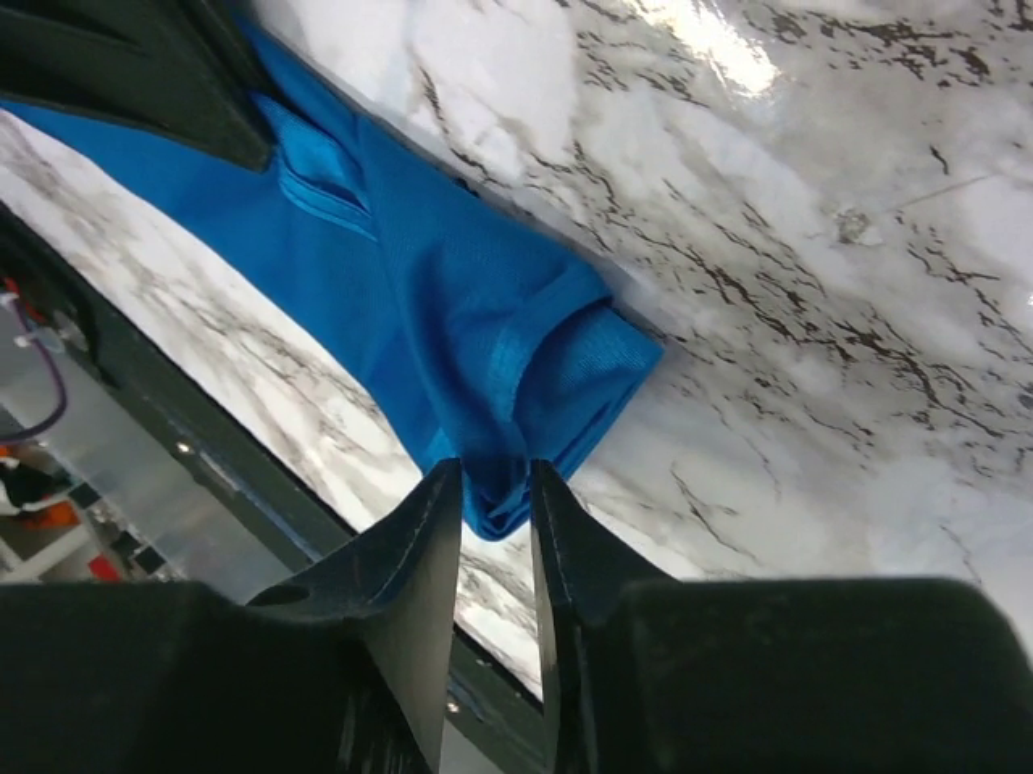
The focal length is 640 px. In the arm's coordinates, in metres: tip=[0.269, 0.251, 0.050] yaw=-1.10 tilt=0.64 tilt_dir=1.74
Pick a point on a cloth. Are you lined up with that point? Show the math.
Cloth: pixel (481, 334)
Where the gripper would land if lowered straight down: (495, 474)
Gap right in the picture ≈ -0.009 m
Gap up in the picture ≈ 0.031 m
Picture right, in the arm's axes = (cos(yaw), sin(yaw)) = (cos(-1.10), sin(-1.10)) = (0.454, -0.891)
Picture up, in the arm's axes = (-sin(yaw), cos(yaw)) = (0.891, 0.454)
Move = gap right × picture right + gap up × picture up = -0.009 × (0.454, -0.891) + 0.031 × (0.891, 0.454) = (0.024, 0.022) m
Goal = tip + move = (0.269, 0.251) + (0.024, 0.022) = (0.293, 0.273) m
Distance to move = √(0.024² + 0.022²) = 0.033 m
Lined up (within 0.02 m)? 0.033 ≥ 0.02, so no
